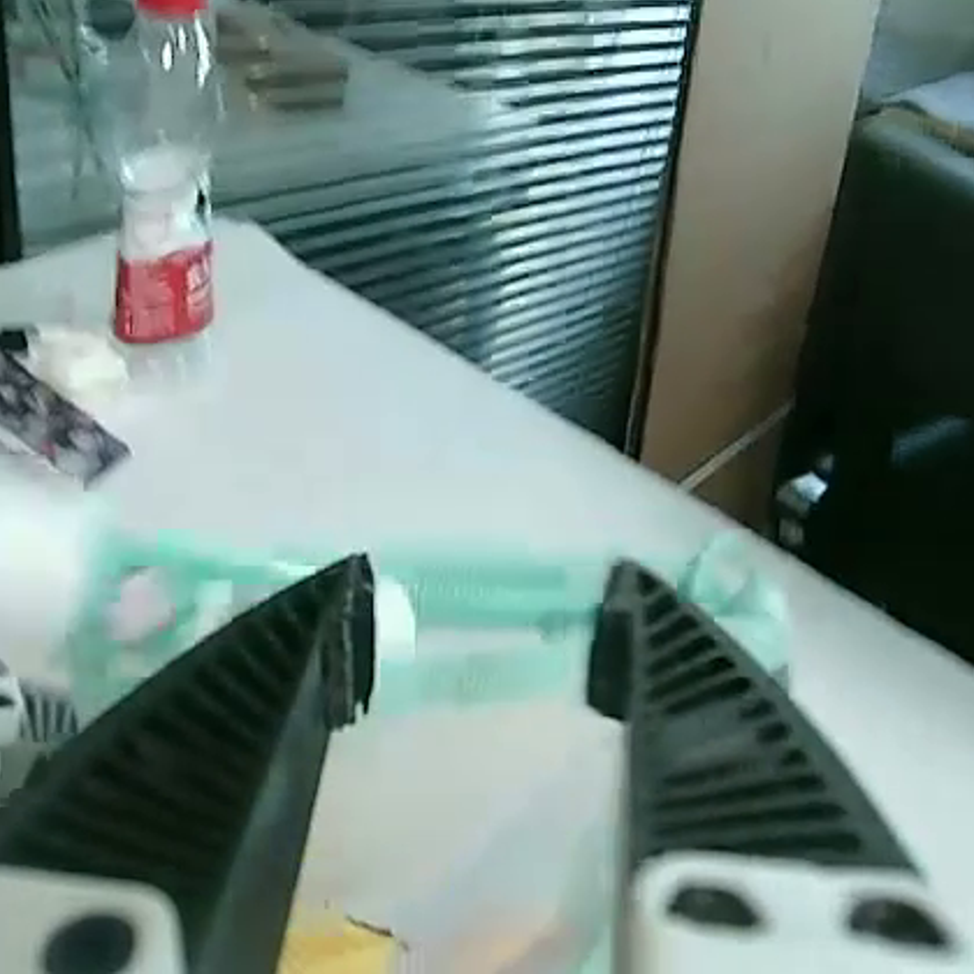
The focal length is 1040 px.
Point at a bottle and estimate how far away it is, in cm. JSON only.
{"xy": [172, 93], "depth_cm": 51.4}
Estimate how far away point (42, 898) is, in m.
0.076
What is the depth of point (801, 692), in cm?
46.7
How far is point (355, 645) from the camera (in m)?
0.130
